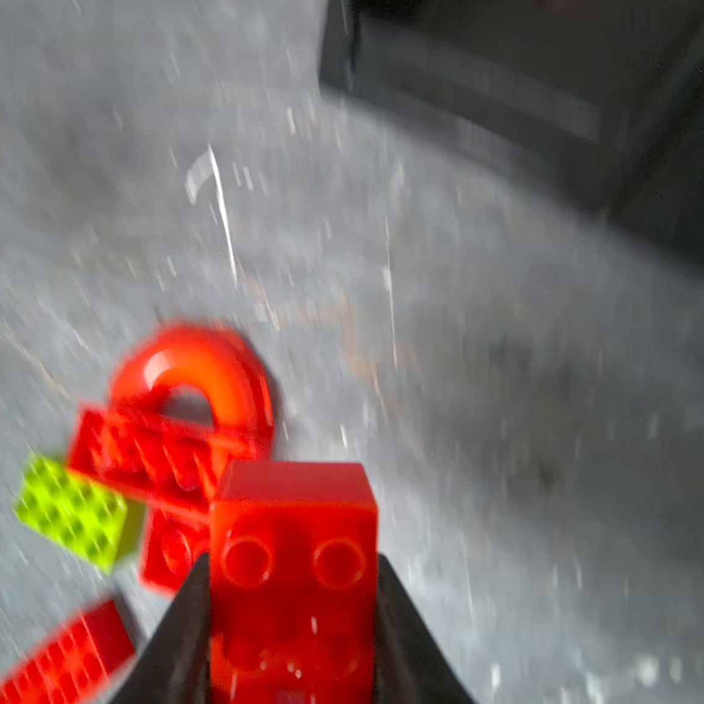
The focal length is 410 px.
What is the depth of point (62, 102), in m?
0.270
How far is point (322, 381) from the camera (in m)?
0.187
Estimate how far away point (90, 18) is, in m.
0.271
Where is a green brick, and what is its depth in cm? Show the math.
Position in the image: (74, 511)
Edge pixels: (55, 541), (89, 481)
Size in the image = sqrt((89 - 55)^2 + (541 - 481)^2) = 69 px
Real size ≈ 3.3 cm
Distance from the camera = focal length * real size / size in the image = 410 * 3.3 / 69 = 19.6 cm
